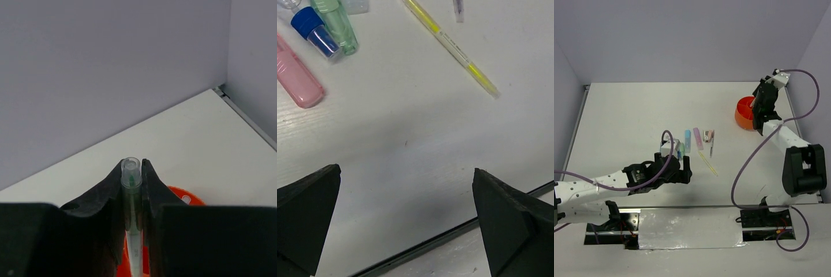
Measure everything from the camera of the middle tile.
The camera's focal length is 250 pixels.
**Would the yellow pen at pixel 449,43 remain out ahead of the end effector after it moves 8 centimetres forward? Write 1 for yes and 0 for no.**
1

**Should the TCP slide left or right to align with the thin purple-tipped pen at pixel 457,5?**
right

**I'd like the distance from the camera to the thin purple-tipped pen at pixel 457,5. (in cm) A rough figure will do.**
26

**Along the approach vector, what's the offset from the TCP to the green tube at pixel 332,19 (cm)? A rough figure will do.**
14

